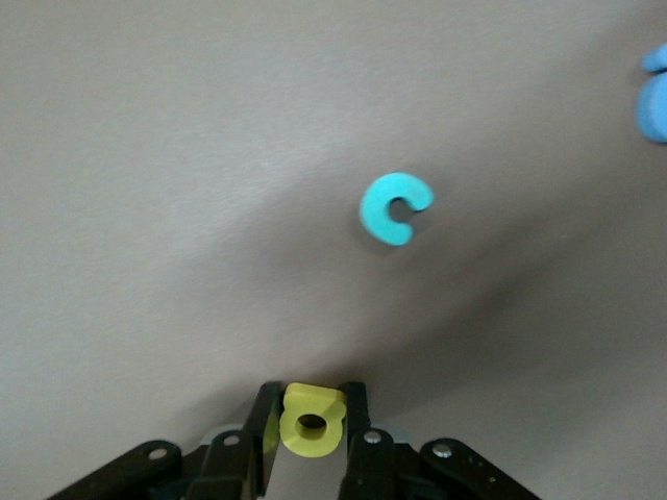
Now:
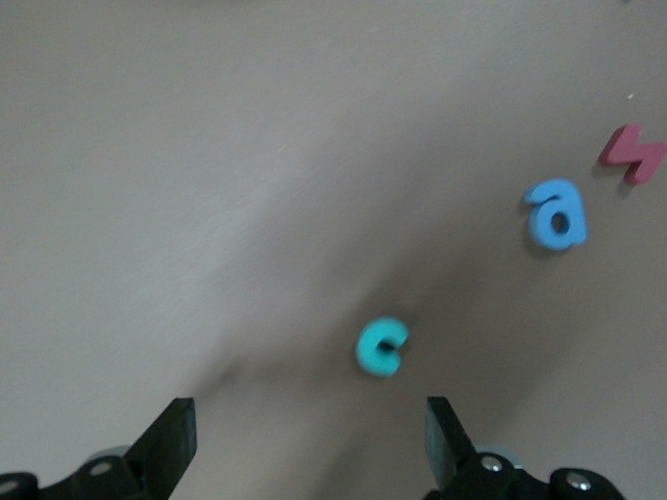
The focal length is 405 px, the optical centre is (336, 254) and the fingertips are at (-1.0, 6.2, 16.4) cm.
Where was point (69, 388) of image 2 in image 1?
out of view
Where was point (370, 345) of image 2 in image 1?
[379, 201]
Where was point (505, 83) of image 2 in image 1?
out of view
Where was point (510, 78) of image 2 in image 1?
out of view
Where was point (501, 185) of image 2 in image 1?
[617, 37]
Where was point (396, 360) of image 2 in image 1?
[407, 230]
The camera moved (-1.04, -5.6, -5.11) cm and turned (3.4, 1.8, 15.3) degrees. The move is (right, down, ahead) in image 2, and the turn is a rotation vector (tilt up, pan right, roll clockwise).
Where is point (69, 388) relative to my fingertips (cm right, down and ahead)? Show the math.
Same point in image 1: out of view, so can't triangulate
Depth: about 19.4 cm
Right of the camera: about -13.0 cm
Down from the camera: about 6.5 cm
Offset = (right, down, depth) - fingertips = (-13.0, 6.5, 19.4) - (-1.0, 6.2, 16.4) = (-12.0, 0.3, 3.0) cm
Is that point where the fingertips would close? no
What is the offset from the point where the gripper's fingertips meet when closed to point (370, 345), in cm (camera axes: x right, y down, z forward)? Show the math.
Same point in image 1: (379, 201)
Lens distortion: small
With the camera's turn undone = (379, 201) rotated by (-3.4, -1.8, -15.3) degrees = (354, 217)
Shift in y = 217 - 345 = -128 px
Pixels from centre = 217 - 254 = -37 px
Depth = (focal length * move down - pixels from centre * move ahead) / shift = (405 * (-5.6) - (-37) * (-5.11)) / (-128) = (-2268 - 189.07) / (-128) = -2457.07 / (-128) = 19.2 cm
Right of the camera = (x - centre x) * depth / focal length = (370 - 336) * 19.2 / 405 = 1.6 cm
Down from the camera = (y - centre y) * depth / focal length = (345 - 254) * 19.2 / 405 = 4.3 cm
Offset = (right, down, depth) - fingertips = (1.6, 4.3, 19.2) - (-1.0, 6.2, 16.4) = (2.6, -1.9, 2.8) cm
Is that point where the fingertips would close? no
